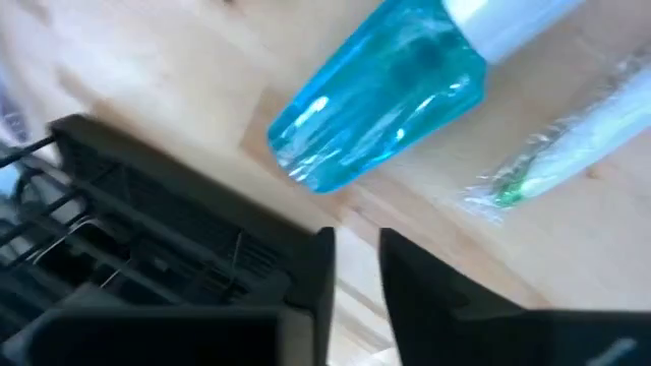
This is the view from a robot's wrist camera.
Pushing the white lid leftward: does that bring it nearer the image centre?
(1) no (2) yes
(2)
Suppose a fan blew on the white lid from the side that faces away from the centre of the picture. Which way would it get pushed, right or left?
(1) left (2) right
(1)
